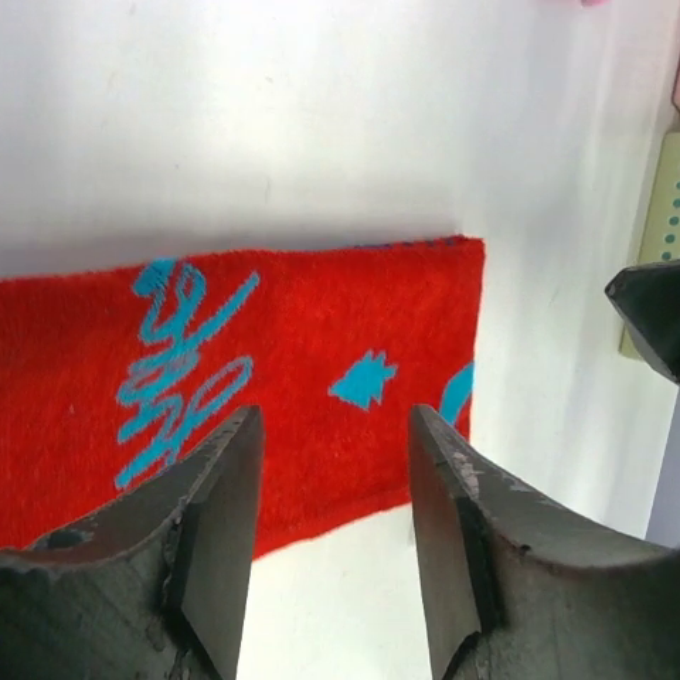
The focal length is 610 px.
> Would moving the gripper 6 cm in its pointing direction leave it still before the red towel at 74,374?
Nope.
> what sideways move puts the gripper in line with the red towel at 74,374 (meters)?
0.075 m left.
